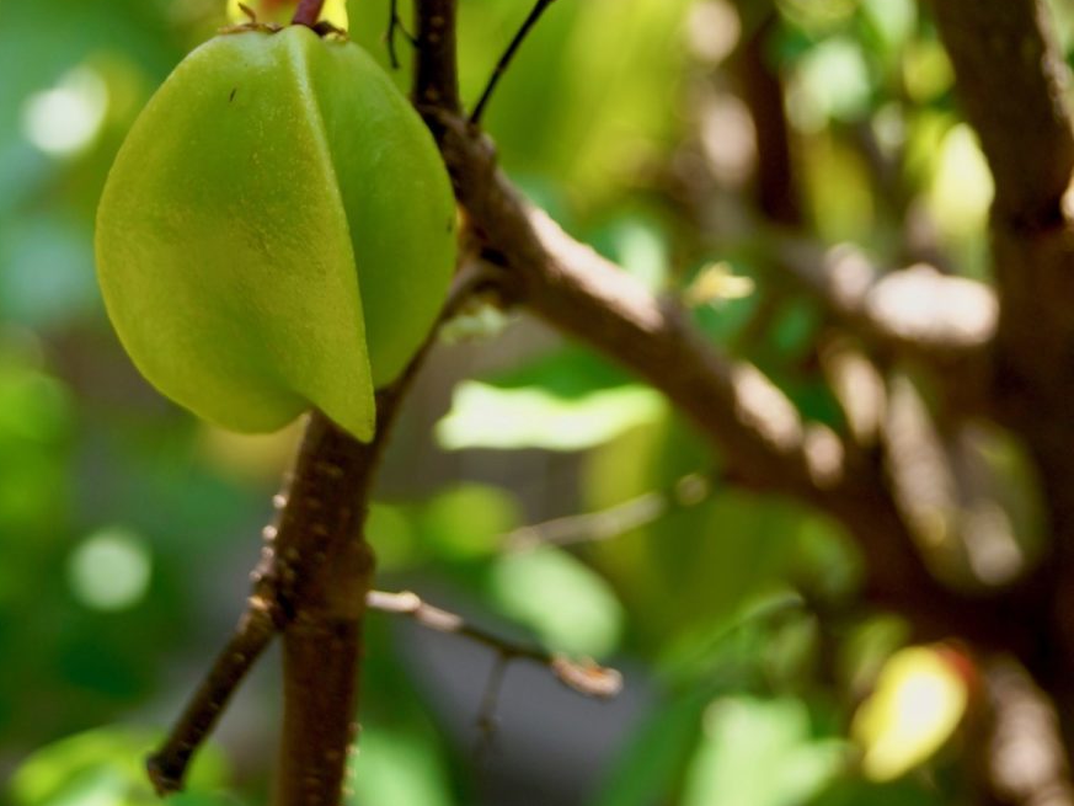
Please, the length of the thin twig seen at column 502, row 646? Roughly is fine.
about 4cm
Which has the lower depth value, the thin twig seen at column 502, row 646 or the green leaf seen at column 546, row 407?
the thin twig
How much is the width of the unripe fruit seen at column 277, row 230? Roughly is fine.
about 6cm
